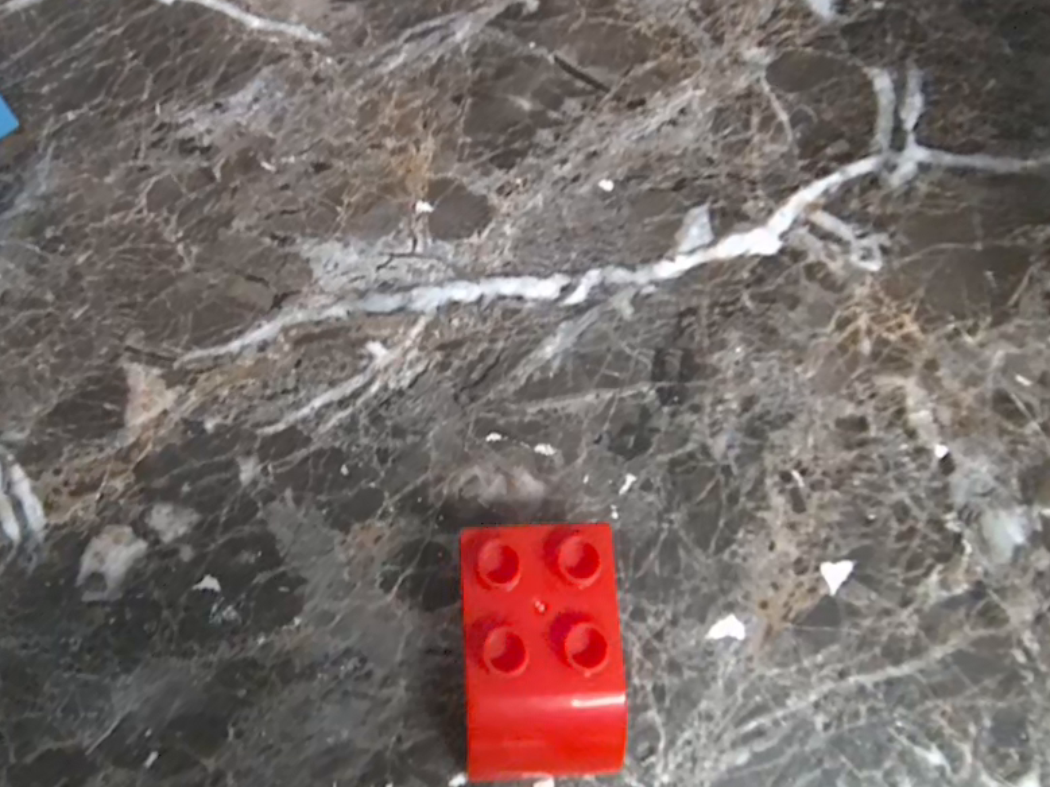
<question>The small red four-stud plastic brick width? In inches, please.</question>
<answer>About 1.2 in.</answer>
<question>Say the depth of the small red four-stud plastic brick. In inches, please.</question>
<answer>About 7.1 in.</answer>
